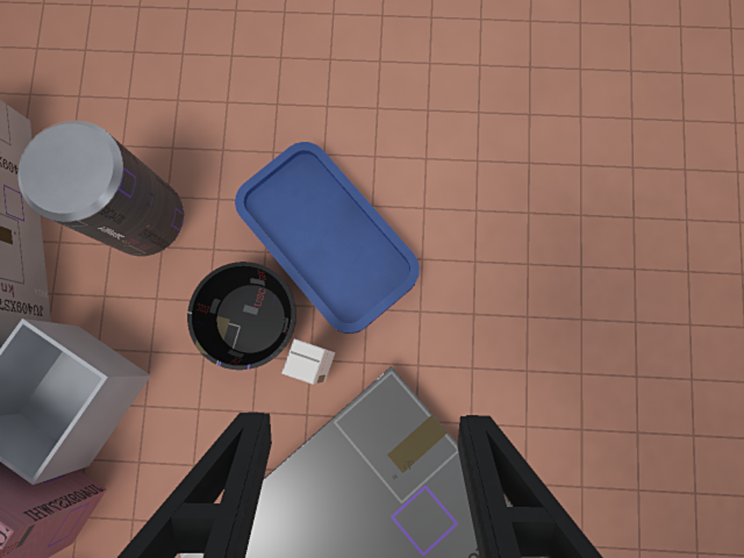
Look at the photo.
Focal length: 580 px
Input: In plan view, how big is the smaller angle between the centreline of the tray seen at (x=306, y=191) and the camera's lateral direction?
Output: 50°
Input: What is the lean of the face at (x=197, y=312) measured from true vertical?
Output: 12°
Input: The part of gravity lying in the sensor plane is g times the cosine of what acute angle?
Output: 81°
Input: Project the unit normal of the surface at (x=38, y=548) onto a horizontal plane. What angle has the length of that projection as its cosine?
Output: 0°
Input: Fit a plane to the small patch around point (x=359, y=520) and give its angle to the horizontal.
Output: 0°
